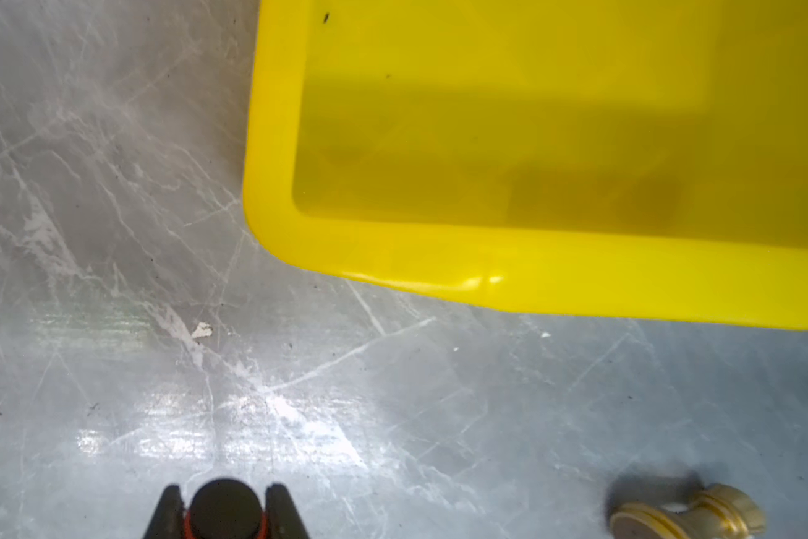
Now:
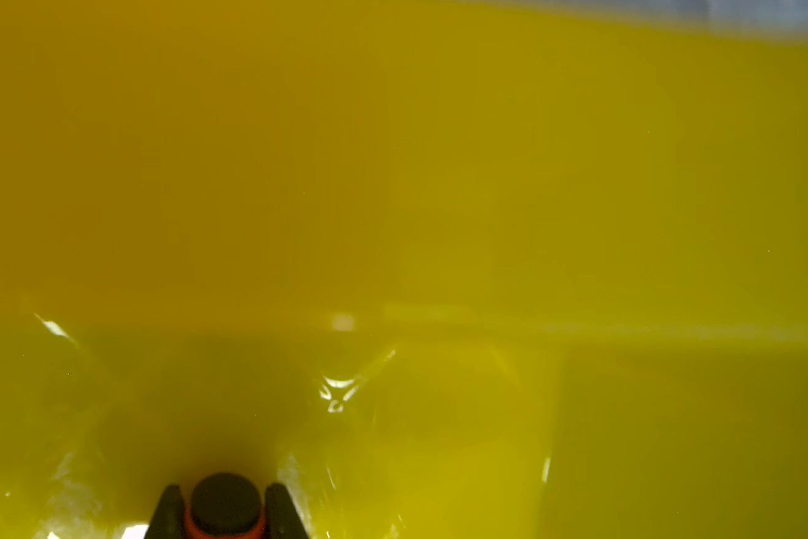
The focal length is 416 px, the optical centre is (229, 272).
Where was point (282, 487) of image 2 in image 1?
on the gripper
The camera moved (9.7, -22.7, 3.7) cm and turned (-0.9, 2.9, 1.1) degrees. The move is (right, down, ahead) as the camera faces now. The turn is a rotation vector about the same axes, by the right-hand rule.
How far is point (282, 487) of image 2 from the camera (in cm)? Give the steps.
In image 1: it moves with the camera, so can't triangulate
Depth ≈ 9.1 cm
